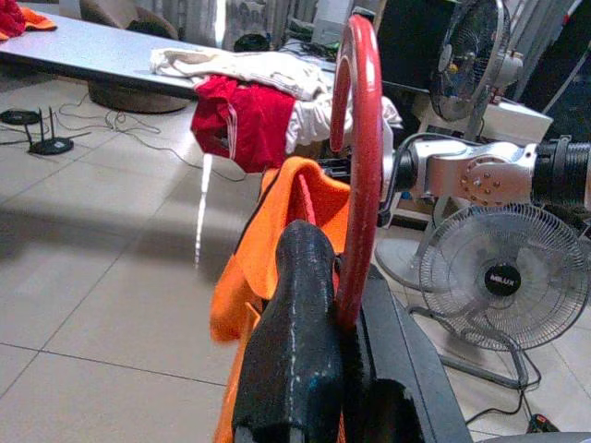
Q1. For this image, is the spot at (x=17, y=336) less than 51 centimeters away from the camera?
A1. no

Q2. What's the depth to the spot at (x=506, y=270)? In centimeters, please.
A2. 107.6 centimeters

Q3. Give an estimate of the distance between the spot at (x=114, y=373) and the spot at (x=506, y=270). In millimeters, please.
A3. 1098 millimeters

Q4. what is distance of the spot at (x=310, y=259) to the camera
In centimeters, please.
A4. 7.8 centimeters

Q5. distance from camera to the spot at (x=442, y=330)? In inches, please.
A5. 52.2 inches

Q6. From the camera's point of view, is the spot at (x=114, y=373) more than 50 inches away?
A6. no

